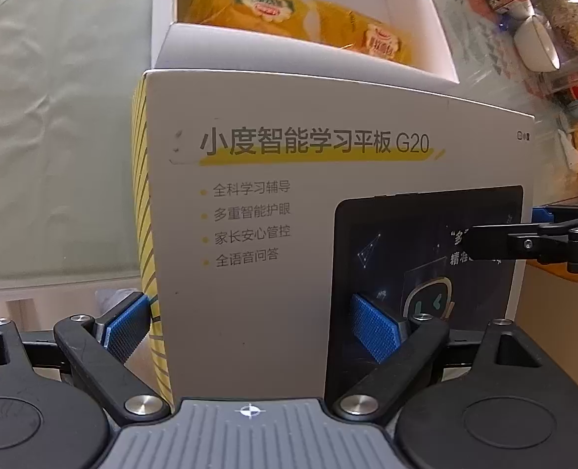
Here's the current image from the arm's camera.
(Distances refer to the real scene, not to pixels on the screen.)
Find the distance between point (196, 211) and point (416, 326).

77 mm

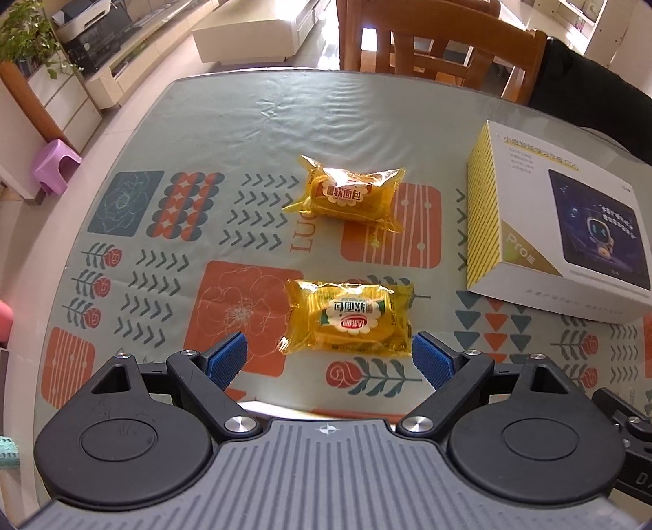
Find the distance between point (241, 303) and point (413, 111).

340 mm

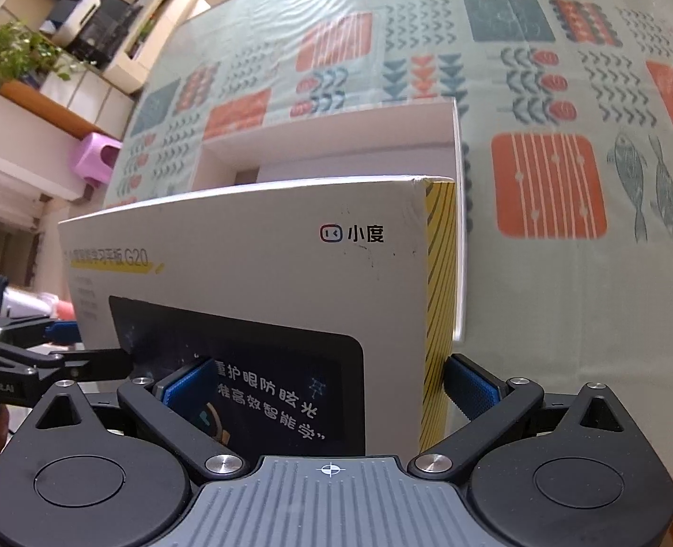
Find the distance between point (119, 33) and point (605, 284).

3030 mm

